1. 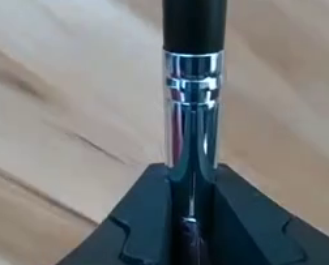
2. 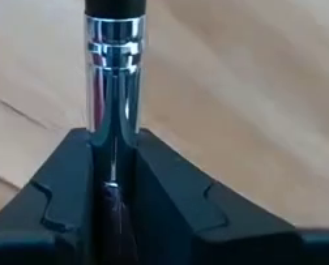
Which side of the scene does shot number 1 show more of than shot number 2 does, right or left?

left

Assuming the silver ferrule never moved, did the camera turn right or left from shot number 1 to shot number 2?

right

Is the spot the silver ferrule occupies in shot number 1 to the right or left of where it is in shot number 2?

right

